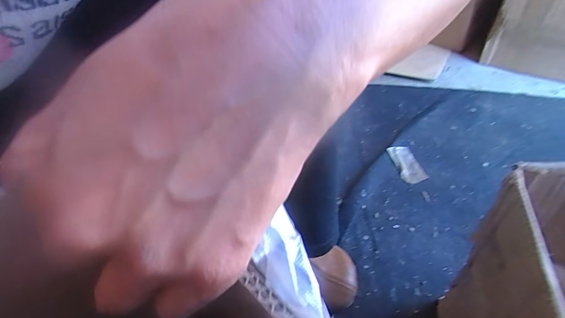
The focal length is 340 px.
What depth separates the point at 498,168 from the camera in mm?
534

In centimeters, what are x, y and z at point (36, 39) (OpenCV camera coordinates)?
(-12.0, -5.8, 16.8)

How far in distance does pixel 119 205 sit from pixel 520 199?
271 mm

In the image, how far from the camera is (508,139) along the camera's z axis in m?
0.575

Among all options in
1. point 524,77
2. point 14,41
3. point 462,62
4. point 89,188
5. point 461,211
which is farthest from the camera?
point 462,62

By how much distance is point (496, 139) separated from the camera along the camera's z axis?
61.1 centimetres

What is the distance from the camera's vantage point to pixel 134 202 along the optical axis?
0.087 meters

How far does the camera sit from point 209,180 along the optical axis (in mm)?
91

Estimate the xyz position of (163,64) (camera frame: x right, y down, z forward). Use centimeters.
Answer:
(-2.9, -2.3, 8.5)

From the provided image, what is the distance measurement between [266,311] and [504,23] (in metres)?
0.718

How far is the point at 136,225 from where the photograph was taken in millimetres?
89

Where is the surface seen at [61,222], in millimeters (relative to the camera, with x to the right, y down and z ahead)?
(-54, 16, 84)

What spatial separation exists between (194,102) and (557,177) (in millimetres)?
284

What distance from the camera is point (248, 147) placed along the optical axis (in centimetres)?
9.0

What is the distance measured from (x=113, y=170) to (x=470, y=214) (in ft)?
1.742

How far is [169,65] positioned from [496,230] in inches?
11.16

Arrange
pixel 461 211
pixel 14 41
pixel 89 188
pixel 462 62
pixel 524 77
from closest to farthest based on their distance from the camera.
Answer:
pixel 89 188, pixel 14 41, pixel 461 211, pixel 524 77, pixel 462 62

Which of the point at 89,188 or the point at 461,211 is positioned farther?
the point at 461,211

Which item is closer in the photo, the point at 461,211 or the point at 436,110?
the point at 461,211

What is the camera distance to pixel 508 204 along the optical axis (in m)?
0.265

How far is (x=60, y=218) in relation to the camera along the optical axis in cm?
8.4

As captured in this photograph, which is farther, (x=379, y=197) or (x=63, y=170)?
(x=379, y=197)

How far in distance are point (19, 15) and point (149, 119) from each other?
0.385ft
